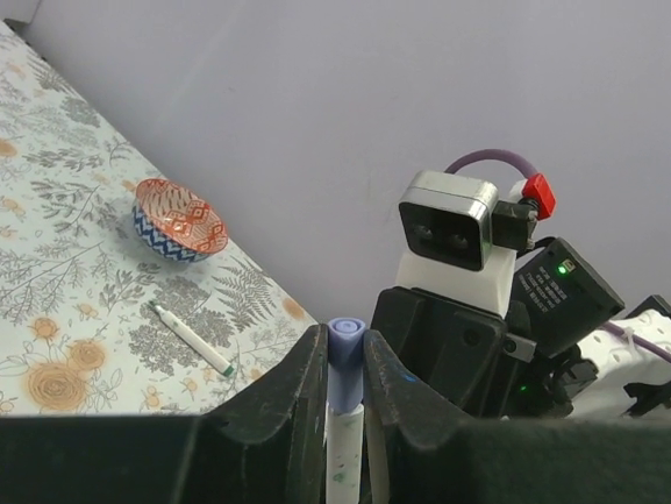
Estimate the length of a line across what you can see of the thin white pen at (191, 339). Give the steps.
True size ≈ 11.3 cm
Edge pixels: (149, 302), (230, 373)
Apparent size = √((230 - 149)² + (373 - 302)²) = 108 px
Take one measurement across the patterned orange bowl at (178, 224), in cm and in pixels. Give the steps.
True size ≈ 10.9 cm
Edge pixels: (136, 196), (218, 251)
Apparent size = √((218 - 136)² + (251 - 196)²) = 99 px
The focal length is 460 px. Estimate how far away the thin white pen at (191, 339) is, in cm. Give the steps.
Depth = focal length · true size / apparent size = 460 · 11.3 / 108 = 48.1 cm
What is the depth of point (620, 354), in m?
0.385
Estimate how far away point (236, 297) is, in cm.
59.8
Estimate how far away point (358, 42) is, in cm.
61.1
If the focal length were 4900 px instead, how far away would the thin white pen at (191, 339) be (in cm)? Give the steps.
Depth = focal length · true size / apparent size = 4900 · 11.3 / 108 = 512.7 cm
